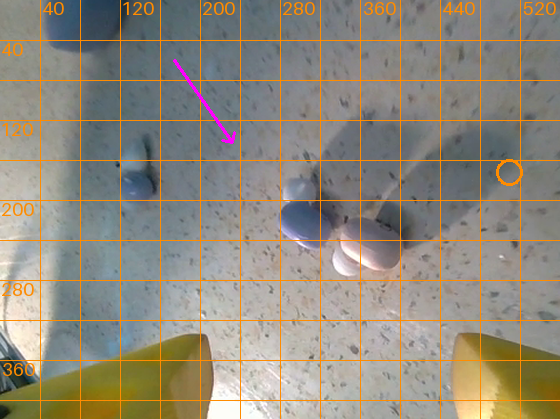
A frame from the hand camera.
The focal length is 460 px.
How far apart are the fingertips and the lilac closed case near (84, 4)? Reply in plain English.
Estimated at 234 millimeters.
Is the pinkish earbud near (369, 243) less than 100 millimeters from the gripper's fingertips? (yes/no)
Yes.
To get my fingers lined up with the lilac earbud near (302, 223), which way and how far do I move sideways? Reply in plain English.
About 10 millimeters left, I think.
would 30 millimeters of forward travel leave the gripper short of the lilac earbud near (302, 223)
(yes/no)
Yes.
